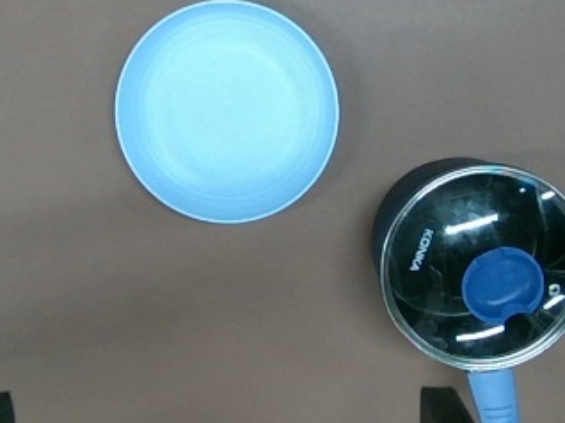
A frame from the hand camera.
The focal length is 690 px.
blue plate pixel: (228, 111)
